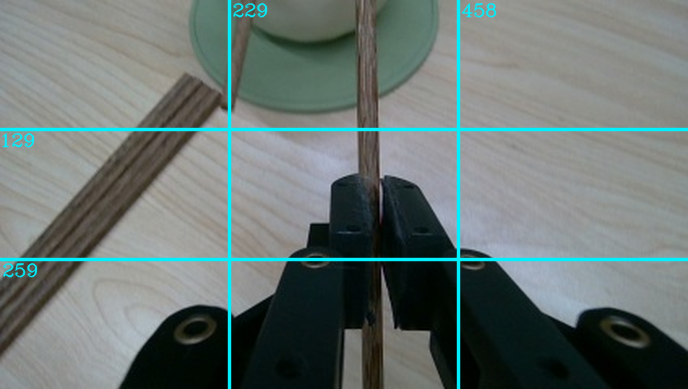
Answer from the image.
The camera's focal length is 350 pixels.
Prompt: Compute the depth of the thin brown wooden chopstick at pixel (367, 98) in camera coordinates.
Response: 11.8 cm.

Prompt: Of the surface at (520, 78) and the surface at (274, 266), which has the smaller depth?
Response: The surface at (274, 266).

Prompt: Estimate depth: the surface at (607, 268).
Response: 16.7 cm.

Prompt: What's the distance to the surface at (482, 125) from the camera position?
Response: 19.6 cm.

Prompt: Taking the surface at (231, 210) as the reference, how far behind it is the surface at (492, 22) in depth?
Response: 4.6 cm.

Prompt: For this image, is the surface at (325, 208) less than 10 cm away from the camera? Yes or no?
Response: No.

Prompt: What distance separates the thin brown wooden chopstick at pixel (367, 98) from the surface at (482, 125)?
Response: 10.5 cm.

